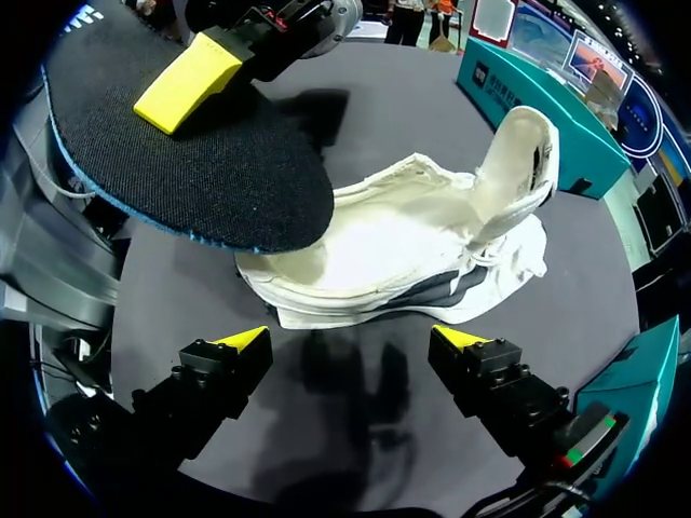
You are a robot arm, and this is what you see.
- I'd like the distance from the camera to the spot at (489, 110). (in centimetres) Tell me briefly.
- Roughly 33.1 cm from the viewpoint.
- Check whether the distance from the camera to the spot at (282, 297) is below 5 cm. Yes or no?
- No
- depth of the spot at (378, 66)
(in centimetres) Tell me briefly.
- 45.0 cm, roughly.
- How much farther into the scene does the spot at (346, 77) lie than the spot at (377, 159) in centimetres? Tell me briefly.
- My estimate is 12.8 cm.
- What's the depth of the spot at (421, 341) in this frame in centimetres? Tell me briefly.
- 18.6 cm.
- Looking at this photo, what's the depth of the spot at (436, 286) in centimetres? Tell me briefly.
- The camera is 13.9 cm from the spot at (436, 286).
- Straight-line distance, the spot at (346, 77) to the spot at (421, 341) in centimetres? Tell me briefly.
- I'd say 52.3 cm.
